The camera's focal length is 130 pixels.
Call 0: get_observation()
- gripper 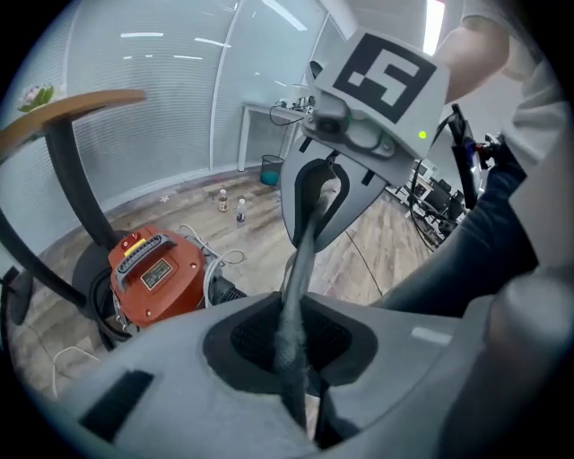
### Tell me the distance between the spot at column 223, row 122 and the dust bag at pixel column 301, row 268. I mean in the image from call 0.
146.5 centimeters

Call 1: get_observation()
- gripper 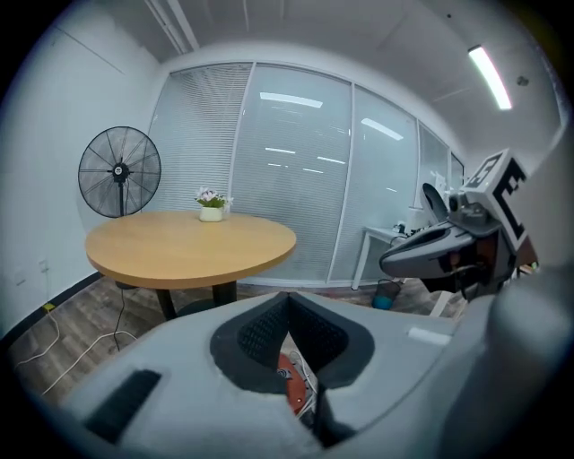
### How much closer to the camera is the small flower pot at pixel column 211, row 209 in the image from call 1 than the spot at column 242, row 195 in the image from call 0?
49.0 centimeters

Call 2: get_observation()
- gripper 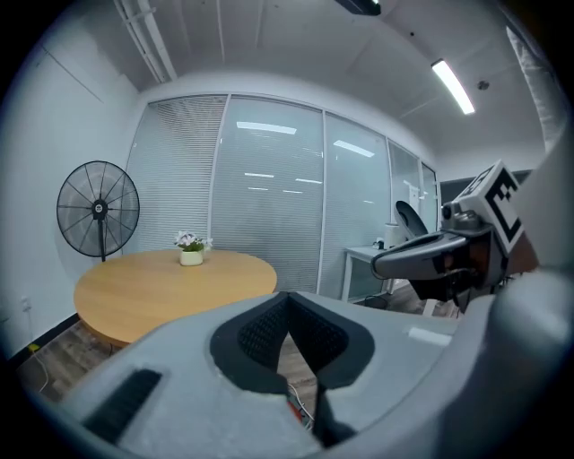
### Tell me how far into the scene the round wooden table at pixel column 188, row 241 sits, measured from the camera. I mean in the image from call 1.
37.7 centimeters

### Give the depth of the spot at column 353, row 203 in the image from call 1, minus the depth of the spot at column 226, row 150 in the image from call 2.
17.3 centimeters

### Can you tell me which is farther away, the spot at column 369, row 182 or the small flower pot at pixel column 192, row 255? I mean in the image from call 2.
the spot at column 369, row 182

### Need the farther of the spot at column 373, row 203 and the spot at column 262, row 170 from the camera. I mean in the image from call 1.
the spot at column 373, row 203

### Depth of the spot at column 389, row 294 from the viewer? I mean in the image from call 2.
161.8 centimeters

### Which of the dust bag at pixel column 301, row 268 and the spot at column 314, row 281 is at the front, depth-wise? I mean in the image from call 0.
the dust bag at pixel column 301, row 268

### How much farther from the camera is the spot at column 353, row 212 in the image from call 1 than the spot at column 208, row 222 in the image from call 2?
20.4 centimeters

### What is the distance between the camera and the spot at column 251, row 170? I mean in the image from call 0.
155.3 centimeters

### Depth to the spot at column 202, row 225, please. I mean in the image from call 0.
81.3 centimeters

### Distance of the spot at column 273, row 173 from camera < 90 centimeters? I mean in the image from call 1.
no

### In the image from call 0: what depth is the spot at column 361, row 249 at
109.9 centimeters

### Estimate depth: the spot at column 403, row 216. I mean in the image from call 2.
107.4 centimeters

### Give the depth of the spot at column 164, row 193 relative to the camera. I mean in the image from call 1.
107.0 centimeters

